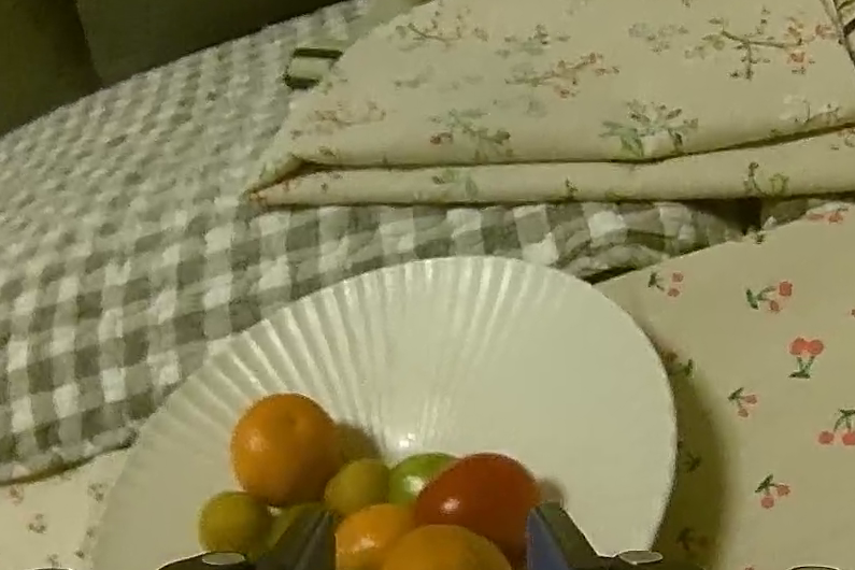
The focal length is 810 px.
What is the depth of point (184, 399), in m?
0.329
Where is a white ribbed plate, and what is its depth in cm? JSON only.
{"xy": [457, 356], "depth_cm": 31.4}
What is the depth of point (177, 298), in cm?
38.0
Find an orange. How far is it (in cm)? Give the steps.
Position in the image: (283, 449)
Edge pixels: (230, 457), (338, 442)
Span in the image = √((338 - 230)² + (457 - 442)²) = 109 px
Physical span ≈ 4.1 cm
Distance = focal length × physical span / span in the image = 810 × 4.1 / 109 = 30.5 cm
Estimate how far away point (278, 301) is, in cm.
36.4
